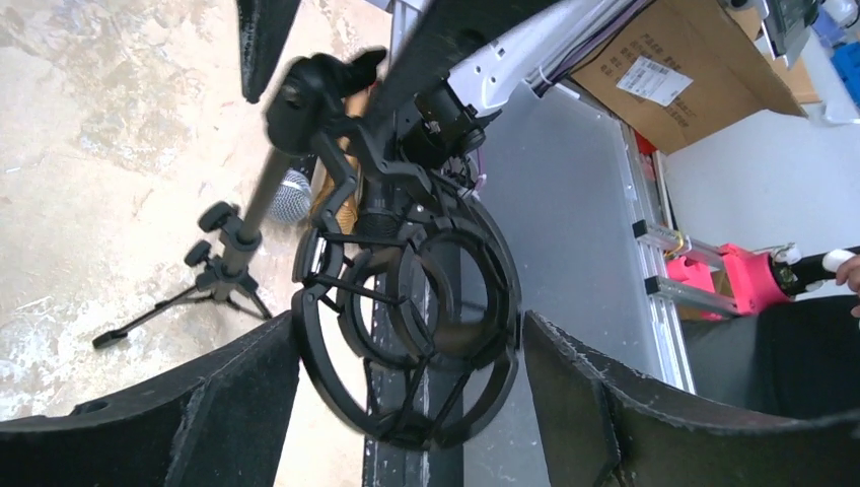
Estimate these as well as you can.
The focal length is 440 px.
> As pictured, are the gripper fingers to the right or the left of the microphone at column 291, row 205?
Right.
> Using the tripod stand at column 320, row 80 as the baseline, is the microphone at column 291, row 205 closer to the camera or farther from it?
Farther.
> Right or left — which way should the gripper go to back away from the tripod stand at column 320, row 80?
Right.
> On the screen, to get to the tripod stand at column 320, row 80, which vertical direction does the microphone at column 291, row 205 need to take?
Up.
